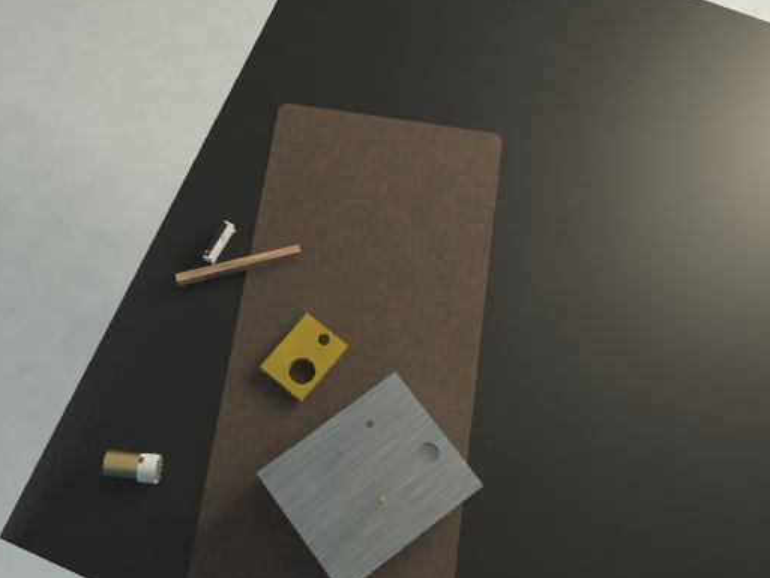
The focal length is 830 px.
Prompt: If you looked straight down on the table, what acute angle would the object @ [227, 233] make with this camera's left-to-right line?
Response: about 62°

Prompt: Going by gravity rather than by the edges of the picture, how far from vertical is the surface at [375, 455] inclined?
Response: about 90°

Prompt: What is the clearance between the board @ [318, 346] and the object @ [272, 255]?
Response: about 3.1 inches

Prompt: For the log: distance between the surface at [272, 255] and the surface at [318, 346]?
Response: about 5.1 inches

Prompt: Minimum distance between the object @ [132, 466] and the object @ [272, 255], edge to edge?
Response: about 8.4 inches

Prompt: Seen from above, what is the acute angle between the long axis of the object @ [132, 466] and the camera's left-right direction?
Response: about 5°

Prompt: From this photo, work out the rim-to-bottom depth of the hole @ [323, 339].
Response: about 0.5 inches

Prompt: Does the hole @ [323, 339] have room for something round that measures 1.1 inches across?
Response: no

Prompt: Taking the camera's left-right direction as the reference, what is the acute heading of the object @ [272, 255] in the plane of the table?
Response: about 16°

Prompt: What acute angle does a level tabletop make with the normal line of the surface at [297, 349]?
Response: about 90°

